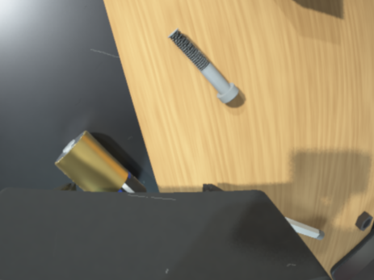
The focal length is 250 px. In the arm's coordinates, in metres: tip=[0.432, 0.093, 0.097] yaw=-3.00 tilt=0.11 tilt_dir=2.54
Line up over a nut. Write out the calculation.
Nut: pixel (362, 219)
Going straight down, the gripper lands at: (138, 183)
Gap right in the image ≈ 0.234 m
Gap up in the image ≈ -0.068 m
Image right, in the arm's axes = (cos(yaw), sin(yaw)) = (cos(-3.00), sin(-3.00)) = (-0.990, -0.141)
Image up, in the arm's axes = (-sin(yaw), cos(yaw)) = (0.141, -0.990)
Move = gap right × image right + gap up × image up = 0.234 × (-0.990, -0.141) + (-0.068) × (0.141, -0.990) = (-0.241, 0.034) m
Goal = tip + move = (0.432, 0.093) + (-0.241, 0.034) = (0.191, 0.127) m
Distance to move = √((-0.241)² + 0.034²) = 0.243 m
Already lined up (within 0.02 m)? 0.243 ≥ 0.02, so no
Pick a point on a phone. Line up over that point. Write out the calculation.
Phone: pixel (372, 242)
Going straight down, the gripper lands at: (138, 183)
Gap right in the image ≈ 0.291 m
Gap up in the image ≈ -0.117 m
Image right, in the arm's axes = (cos(yaw), sin(yaw)) = (cos(-3.00), sin(-3.00)) = (-0.990, -0.141)
Image up, in the arm's axes = (-sin(yaw), cos(yaw)) = (0.141, -0.990)
Move = gap right × image right + gap up × image up = 0.291 × (-0.990, -0.141) + (-0.117) × (0.141, -0.990) = (-0.305, 0.075) m
Goal = tip + move = (0.432, 0.093) + (-0.305, 0.075) = (0.127, 0.168) m
Distance to move = √((-0.305)² + 0.075²) = 0.314 m
Already lined up (within 0.02 m)? 0.314 ≥ 0.02, so no
